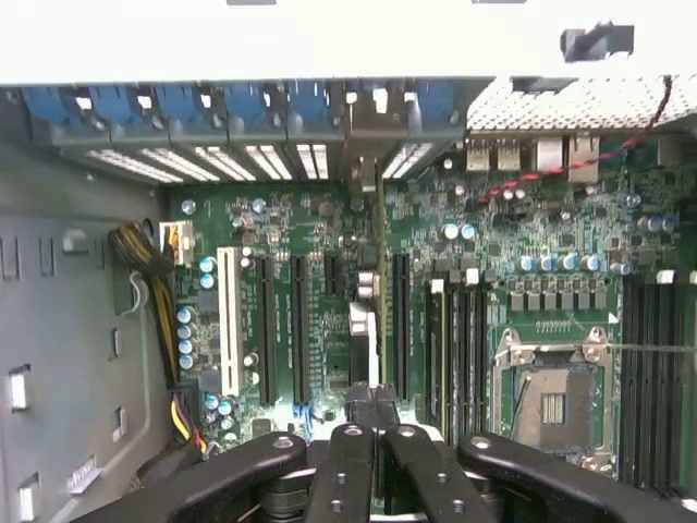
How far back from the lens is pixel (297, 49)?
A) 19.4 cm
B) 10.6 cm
B
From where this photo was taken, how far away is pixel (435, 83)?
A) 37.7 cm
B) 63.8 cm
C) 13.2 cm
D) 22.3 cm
C
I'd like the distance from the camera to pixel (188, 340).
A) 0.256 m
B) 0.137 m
A
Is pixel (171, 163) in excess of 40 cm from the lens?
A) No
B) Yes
A
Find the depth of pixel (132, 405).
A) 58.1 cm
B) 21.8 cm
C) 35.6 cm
B
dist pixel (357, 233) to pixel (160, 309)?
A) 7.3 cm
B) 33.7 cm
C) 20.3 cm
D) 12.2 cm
D
